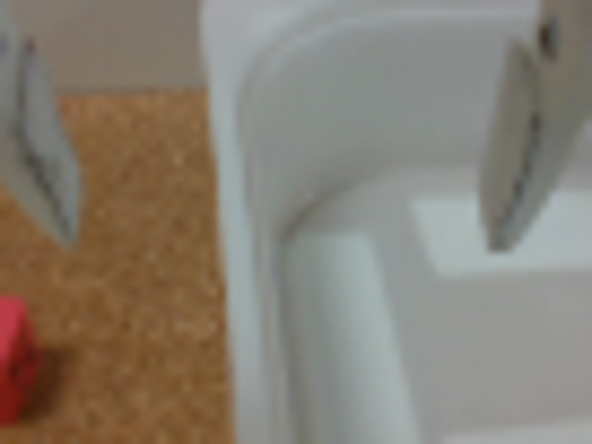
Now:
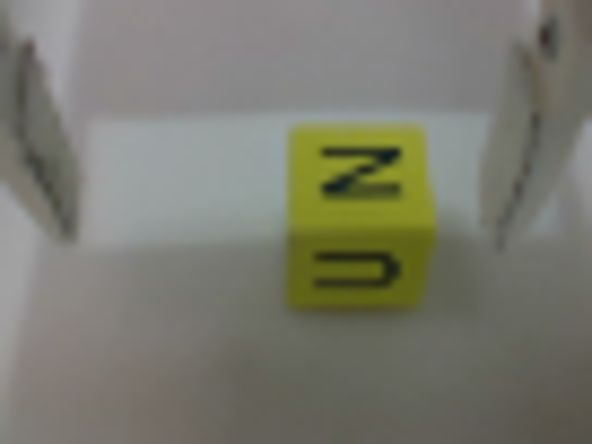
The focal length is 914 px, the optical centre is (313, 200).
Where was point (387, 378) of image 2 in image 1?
out of view
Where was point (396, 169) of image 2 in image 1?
out of view
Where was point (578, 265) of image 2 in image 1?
out of view
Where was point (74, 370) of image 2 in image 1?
out of view
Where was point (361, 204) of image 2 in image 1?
out of view
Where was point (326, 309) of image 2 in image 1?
out of view
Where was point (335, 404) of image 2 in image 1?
out of view
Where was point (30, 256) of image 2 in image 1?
out of view
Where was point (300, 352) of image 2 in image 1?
out of view
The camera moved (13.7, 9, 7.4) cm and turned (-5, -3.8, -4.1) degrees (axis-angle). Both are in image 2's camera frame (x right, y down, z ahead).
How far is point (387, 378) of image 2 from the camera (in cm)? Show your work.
Same point in image 1: out of view, so can't triangulate
Depth ≈ 23.1 cm
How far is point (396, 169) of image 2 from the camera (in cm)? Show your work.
Same point in image 1: out of view, so can't triangulate
Depth ≈ 22.5 cm
